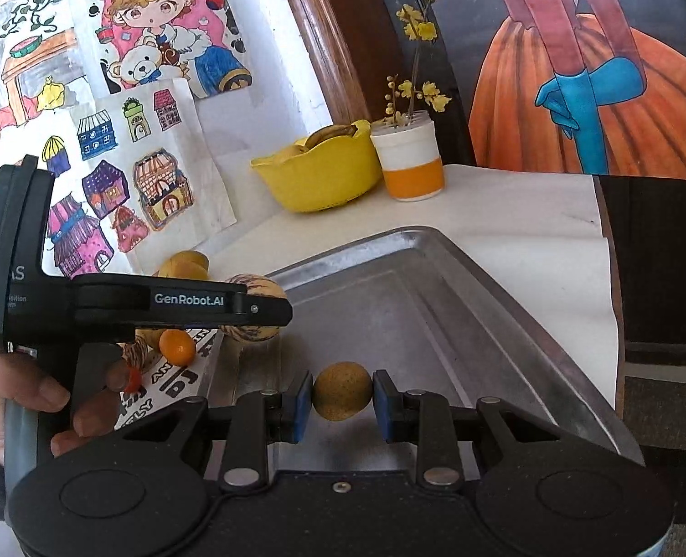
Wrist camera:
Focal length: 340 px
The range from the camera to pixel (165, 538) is 3.4 centimetres.
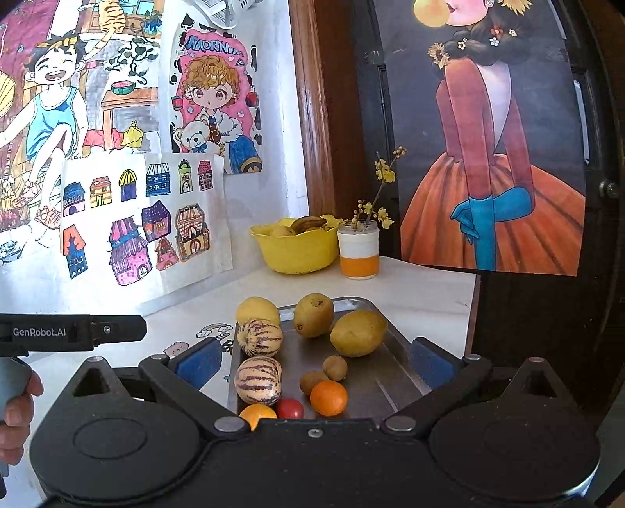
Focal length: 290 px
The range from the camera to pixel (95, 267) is 36.7 centimetres.
